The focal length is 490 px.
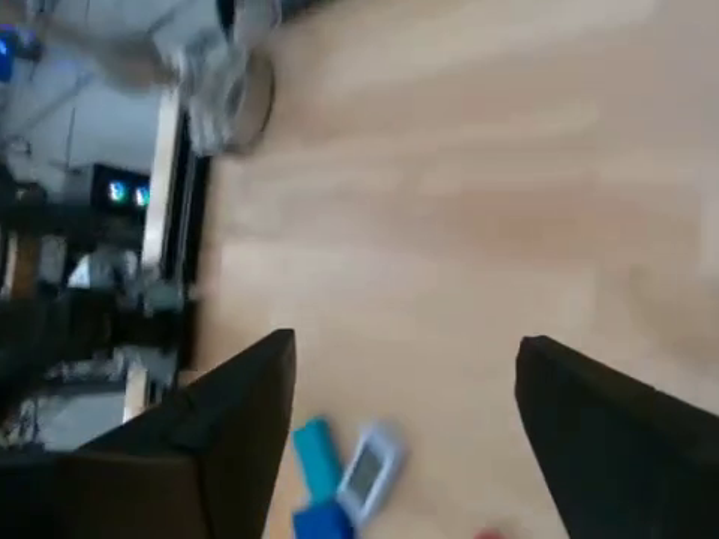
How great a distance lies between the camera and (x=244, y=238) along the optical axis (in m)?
0.542

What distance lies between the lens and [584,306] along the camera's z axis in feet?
0.894

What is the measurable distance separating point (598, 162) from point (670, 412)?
0.794 ft

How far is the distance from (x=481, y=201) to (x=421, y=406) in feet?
0.494

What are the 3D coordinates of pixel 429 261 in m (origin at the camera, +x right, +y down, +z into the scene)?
(0.051, -0.006, 0.356)

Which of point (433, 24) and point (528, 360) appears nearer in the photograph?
point (528, 360)

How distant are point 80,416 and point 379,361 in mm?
2095

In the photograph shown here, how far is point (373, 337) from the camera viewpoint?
1.276 ft

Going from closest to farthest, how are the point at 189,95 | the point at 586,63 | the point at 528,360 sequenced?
the point at 528,360 → the point at 586,63 → the point at 189,95

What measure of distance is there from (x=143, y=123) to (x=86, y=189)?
3.513 feet

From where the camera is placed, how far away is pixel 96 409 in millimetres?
2077

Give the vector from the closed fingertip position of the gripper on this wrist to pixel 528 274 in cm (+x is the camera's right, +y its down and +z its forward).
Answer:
(9.2, -1.5, 18.9)

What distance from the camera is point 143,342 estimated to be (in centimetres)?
58.9

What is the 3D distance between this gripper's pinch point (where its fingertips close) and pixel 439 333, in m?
0.239

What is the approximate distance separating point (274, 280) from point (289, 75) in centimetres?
21.6

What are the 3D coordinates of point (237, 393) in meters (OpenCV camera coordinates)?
(-0.019, 0.019, 0.074)

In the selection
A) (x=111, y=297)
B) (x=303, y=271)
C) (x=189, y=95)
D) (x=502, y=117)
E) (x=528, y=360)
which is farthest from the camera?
(x=111, y=297)

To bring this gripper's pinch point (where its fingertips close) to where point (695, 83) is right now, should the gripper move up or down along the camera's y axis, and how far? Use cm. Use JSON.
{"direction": "up", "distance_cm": 11.2}

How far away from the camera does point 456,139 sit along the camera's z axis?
0.347 m

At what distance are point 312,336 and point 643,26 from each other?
33.2cm

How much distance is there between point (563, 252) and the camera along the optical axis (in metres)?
0.284

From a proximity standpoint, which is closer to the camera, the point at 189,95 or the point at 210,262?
the point at 189,95

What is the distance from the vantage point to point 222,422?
0.067 metres

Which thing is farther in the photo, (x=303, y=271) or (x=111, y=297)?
(x=111, y=297)

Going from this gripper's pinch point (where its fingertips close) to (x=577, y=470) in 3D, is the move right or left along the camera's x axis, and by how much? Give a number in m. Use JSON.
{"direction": "right", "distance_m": 0.024}

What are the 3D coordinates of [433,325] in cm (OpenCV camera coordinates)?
(5.3, 4.0, 34.7)

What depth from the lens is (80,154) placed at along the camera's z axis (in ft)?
13.372
